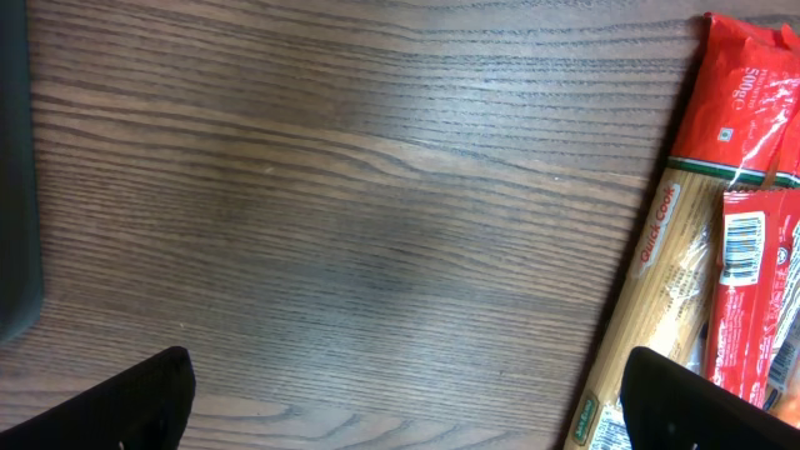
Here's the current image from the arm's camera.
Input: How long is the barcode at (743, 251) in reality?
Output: 3.3 centimeters
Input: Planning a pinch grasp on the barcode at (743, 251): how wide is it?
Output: 1.6 centimeters
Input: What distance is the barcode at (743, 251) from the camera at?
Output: 17.4 centimeters
